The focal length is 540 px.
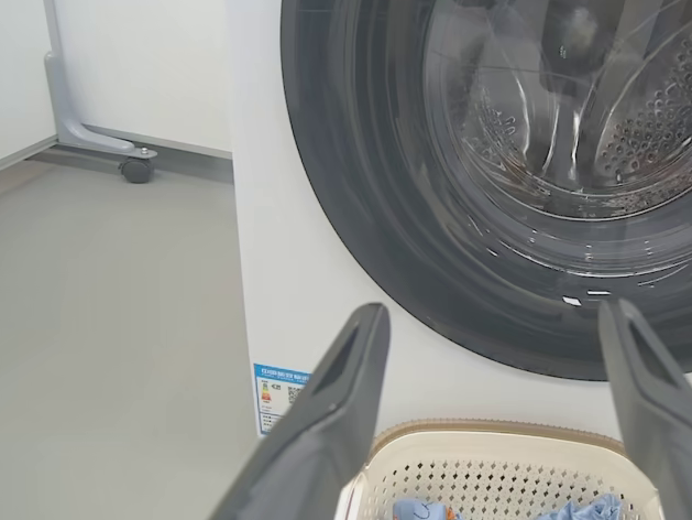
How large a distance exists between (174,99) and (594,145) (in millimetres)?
768

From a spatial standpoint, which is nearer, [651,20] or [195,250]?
[651,20]

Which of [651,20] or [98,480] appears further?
[98,480]

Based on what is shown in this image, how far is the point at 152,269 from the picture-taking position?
800 mm

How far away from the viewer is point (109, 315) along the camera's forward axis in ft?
2.361

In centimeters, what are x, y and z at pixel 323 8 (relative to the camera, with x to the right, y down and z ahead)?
(-1.3, -14.3, 30.9)

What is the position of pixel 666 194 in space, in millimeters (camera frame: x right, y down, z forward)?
(213, -43, 326)

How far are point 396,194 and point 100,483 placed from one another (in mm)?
378

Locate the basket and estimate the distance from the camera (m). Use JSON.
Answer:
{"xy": [493, 481], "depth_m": 0.439}

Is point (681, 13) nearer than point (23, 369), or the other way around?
point (681, 13)

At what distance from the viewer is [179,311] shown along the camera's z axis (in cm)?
72.8

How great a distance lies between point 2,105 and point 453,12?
0.845 m

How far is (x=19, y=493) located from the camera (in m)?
0.530

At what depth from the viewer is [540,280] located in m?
0.371

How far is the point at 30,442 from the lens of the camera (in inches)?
22.50

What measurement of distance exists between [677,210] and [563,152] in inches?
3.42

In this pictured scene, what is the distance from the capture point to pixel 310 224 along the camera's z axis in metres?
0.411

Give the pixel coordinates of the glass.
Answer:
[625,44]

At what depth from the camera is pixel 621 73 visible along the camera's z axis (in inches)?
11.97
